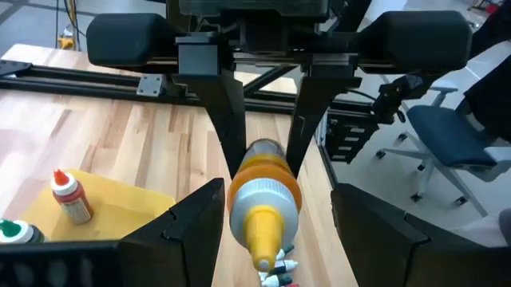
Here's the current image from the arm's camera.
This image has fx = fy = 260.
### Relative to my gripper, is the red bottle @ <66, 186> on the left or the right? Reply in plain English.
Horizontally, the red bottle @ <66, 186> is offset from the gripper to the left.

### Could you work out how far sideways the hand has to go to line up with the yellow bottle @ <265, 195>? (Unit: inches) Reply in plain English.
The sideways correction needed to align the end effector with the yellow bottle @ <265, 195> is 0.3 inches to the left.

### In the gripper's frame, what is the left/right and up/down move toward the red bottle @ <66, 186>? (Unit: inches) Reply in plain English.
Aligning the claw with the red bottle @ <66, 186> in the tool frame takes 10.6 inches to the left and 4.5 inches down.

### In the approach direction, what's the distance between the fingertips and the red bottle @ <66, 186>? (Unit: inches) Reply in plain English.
For the fingertips to be even with the red bottle @ <66, 186>, the arm must advance 8.3 inches.

